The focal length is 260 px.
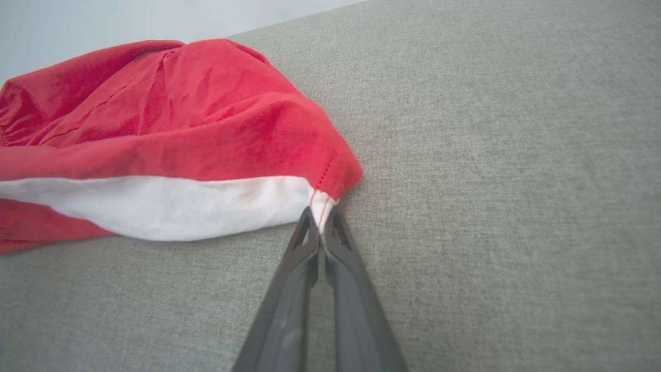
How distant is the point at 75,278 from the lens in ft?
0.44

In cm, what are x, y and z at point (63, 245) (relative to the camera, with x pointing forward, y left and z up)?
(15.2, 17.4, -2.6)

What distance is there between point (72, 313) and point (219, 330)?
0.10 m

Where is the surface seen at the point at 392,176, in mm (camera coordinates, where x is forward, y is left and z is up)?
(113, -26, 13)

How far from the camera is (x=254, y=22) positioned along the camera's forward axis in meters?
0.49

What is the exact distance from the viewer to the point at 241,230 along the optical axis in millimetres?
116

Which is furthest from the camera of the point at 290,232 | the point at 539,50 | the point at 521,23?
the point at 521,23

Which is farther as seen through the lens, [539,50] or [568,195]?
[539,50]

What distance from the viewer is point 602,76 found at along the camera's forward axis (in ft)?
0.38

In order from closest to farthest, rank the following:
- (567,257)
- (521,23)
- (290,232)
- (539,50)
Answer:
(567,257)
(290,232)
(539,50)
(521,23)

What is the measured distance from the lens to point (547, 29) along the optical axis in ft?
0.49

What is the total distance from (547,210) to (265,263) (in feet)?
0.36

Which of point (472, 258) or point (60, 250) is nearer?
point (472, 258)

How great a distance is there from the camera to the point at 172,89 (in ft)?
0.54

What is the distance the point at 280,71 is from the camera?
0.20 metres

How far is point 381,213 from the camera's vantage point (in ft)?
0.34

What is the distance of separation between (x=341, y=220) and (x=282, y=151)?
0.04 meters

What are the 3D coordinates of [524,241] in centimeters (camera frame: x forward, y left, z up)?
(8.6, -6.7, -1.2)

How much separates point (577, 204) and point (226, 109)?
0.16 metres

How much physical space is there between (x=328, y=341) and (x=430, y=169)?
0.08 m

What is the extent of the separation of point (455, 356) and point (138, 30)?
0.77 m

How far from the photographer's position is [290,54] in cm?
21.2

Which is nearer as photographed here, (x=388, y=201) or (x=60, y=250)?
(x=388, y=201)
